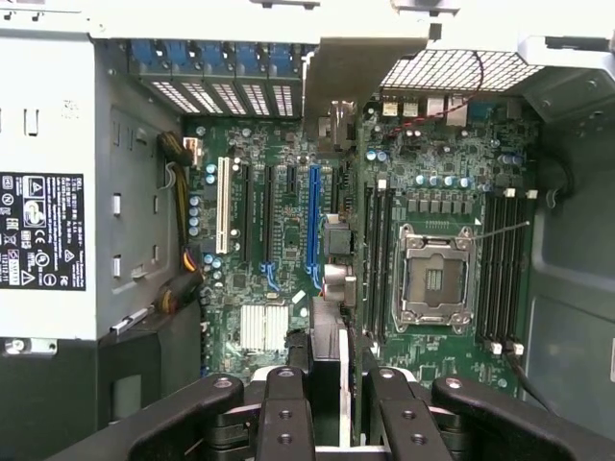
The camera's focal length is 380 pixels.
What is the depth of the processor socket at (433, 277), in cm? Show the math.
True size ≈ 8.3 cm
Edges: (432, 325), (435, 236)
Apparent size = √((435 − 432)² + (325 − 236)²) = 89 px
Depth = focal length × true size ÷ apparent size = 380 × 8.3 ÷ 89 = 35.4 cm
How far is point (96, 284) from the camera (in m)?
0.210
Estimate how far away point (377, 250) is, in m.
0.351
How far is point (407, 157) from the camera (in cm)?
34.8
